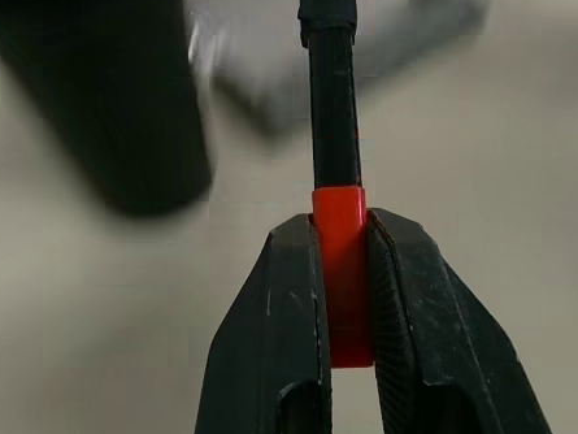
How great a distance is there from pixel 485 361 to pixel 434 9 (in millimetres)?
288

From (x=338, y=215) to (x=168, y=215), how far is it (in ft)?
0.478

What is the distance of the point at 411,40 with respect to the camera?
28.8cm

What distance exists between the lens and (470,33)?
0.961 feet

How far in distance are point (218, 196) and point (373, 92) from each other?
100 millimetres

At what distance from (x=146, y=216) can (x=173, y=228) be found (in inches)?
0.51

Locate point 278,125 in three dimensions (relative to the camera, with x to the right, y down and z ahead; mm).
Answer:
(-5, -45, 252)

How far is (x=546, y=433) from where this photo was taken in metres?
0.057

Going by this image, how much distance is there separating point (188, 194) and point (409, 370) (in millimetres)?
170

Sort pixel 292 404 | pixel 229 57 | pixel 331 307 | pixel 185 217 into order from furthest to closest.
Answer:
1. pixel 229 57
2. pixel 185 217
3. pixel 331 307
4. pixel 292 404

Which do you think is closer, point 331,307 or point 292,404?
point 292,404

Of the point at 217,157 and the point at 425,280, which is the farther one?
the point at 217,157

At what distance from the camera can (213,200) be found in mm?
232

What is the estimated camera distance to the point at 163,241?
0.220 m

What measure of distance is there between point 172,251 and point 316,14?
13.4 cm

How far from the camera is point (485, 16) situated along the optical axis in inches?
11.87

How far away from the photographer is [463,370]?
6.1 cm

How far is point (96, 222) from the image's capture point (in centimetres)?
22.8

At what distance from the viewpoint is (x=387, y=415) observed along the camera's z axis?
0.074m

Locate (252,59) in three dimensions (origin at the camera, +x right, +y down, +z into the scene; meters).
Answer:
(-0.020, -0.088, 0.282)

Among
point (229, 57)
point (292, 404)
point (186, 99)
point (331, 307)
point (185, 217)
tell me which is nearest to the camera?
point (292, 404)

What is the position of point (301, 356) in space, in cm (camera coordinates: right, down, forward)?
(0.2, 1.6, 6.2)

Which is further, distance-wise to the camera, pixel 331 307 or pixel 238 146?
pixel 238 146
